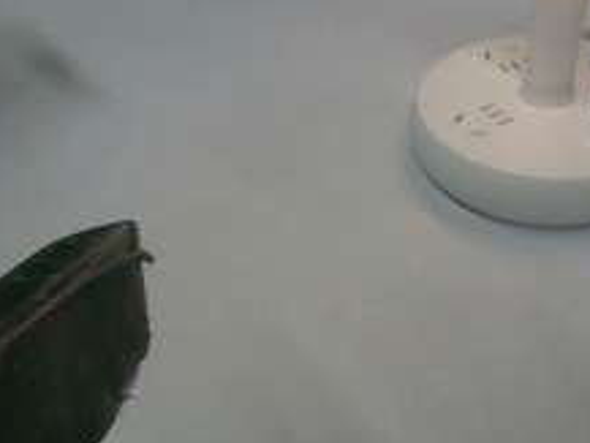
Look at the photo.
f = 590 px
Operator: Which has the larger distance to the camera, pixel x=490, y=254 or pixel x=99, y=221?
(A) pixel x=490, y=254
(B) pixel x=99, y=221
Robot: (B) pixel x=99, y=221
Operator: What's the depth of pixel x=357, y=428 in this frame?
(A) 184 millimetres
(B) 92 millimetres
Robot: (A) 184 millimetres
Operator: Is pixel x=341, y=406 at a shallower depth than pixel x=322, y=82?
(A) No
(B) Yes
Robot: (B) Yes
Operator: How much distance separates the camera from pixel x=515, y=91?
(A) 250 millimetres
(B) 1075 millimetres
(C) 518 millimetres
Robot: (A) 250 millimetres
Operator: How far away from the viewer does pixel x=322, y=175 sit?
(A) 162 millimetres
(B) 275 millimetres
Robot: (B) 275 millimetres
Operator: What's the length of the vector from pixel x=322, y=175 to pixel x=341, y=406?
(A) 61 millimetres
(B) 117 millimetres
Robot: (B) 117 millimetres
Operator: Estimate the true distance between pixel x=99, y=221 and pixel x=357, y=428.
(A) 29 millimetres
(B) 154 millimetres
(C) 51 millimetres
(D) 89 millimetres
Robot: (B) 154 millimetres
